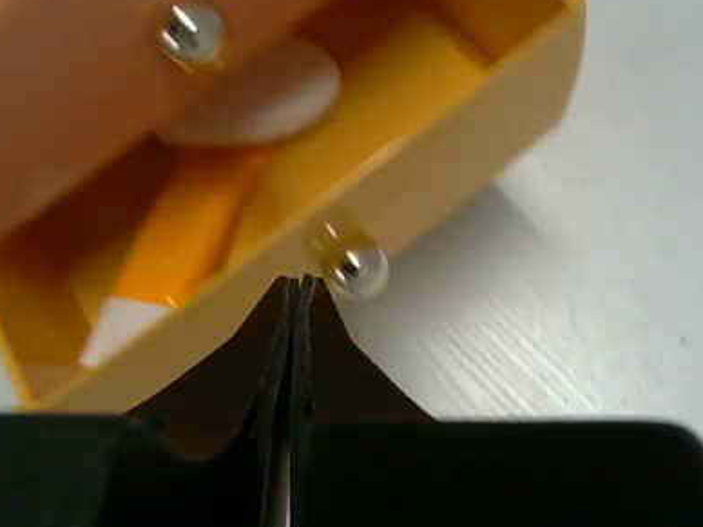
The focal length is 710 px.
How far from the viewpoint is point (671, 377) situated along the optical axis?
347 mm

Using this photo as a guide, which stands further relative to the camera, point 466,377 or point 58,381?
point 466,377

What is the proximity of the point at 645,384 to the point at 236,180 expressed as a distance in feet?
0.715

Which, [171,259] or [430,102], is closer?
[171,259]

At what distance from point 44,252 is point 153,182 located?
55 mm

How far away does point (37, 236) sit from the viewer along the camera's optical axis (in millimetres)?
300

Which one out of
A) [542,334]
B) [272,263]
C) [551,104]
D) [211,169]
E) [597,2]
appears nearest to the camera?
[272,263]

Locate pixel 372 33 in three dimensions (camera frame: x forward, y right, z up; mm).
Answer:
(311, 9, 103)

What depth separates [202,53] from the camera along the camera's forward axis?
19.9cm

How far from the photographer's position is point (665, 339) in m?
0.352

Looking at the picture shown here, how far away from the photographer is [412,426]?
3.5 centimetres

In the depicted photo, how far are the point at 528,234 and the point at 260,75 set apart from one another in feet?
0.558

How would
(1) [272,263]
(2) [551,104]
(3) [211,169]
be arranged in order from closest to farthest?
1. (1) [272,263]
2. (2) [551,104]
3. (3) [211,169]

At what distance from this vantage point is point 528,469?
33mm

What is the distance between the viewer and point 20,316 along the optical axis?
24.2 centimetres

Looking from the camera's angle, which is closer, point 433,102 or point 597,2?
point 433,102

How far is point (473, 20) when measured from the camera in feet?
0.938

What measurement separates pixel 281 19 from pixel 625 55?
0.247m

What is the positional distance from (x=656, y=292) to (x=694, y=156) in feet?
0.254

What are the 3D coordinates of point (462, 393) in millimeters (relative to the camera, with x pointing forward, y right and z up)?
(361, 55, -65)

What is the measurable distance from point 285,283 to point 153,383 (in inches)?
4.32

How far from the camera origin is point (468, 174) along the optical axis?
268mm

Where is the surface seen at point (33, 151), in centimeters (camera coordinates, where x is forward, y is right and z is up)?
(20.8, -9.6, 3.4)
